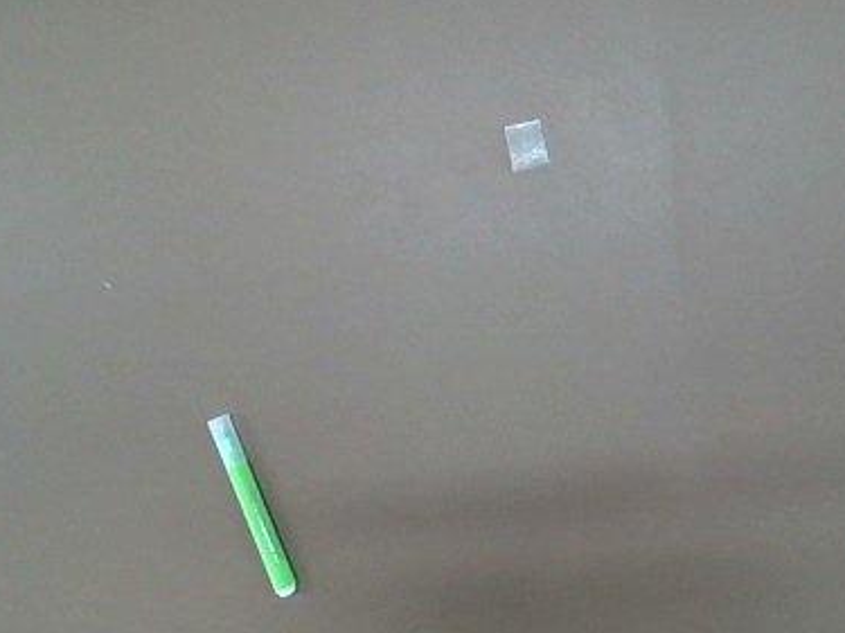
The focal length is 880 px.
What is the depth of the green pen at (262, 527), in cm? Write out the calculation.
Real span ≈ 13.3 cm
Edge pixels: (217, 416), (290, 596)
Span in pixels = sqrt((290 - 217)^2 + (596 - 416)^2) = 194 px
Depth = focal length * real span / span in pixels = 880 * 13.3 / 194 = 60.3 cm
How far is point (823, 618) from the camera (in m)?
0.574
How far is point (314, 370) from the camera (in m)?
0.588
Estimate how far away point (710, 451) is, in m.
0.569
